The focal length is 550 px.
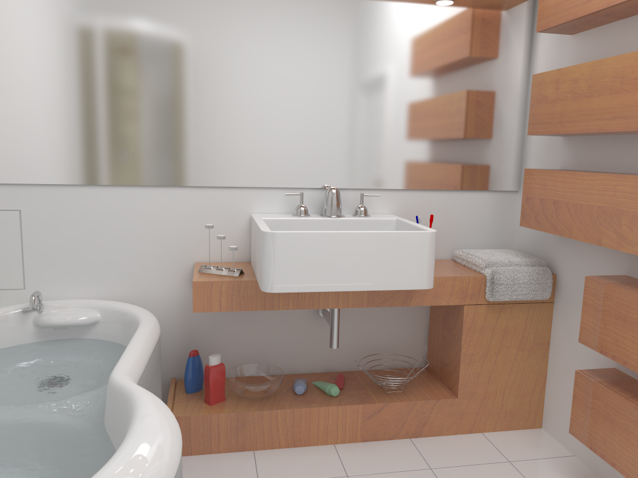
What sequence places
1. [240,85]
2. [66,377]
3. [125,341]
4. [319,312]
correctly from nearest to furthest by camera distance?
[66,377], [125,341], [240,85], [319,312]

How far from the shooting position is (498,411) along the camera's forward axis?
243 centimetres

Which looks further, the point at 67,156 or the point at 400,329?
the point at 400,329

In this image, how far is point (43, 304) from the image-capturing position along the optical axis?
2.23 meters

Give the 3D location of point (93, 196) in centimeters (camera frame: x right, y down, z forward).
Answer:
(-94, -18, 230)

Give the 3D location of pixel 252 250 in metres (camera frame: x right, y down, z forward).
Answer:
(-0.29, 0.05, 2.38)

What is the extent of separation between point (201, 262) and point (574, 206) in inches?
59.9

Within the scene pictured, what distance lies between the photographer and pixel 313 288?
1.97 meters

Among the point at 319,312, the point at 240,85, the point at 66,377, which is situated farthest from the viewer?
the point at 319,312

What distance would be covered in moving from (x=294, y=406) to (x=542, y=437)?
3.61 ft

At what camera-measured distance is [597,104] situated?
1.89 meters

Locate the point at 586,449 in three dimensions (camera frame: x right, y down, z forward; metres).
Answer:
(1.06, 0.84, 2.19)

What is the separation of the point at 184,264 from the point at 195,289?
0.36 meters

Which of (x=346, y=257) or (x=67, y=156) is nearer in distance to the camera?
(x=346, y=257)

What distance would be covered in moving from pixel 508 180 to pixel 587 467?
128cm

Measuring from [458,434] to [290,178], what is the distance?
1339 millimetres

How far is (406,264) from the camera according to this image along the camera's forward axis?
2.03 meters

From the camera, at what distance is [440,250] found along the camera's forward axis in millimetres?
2640

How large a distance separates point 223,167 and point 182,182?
19cm

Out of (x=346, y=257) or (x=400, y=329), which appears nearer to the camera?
(x=346, y=257)

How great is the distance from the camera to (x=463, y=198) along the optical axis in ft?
8.60

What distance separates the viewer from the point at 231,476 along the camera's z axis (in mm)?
2056

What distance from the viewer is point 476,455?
7.36ft
